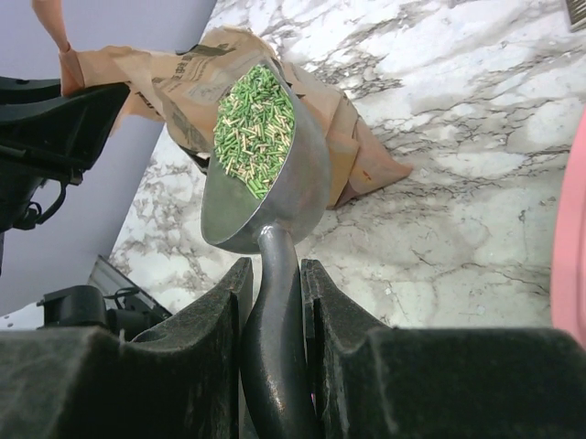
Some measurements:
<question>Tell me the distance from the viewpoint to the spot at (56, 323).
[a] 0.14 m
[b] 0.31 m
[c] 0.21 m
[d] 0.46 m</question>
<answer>d</answer>
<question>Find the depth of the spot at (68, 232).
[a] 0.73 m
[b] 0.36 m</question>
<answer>a</answer>
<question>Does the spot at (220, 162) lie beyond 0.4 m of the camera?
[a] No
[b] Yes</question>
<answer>a</answer>
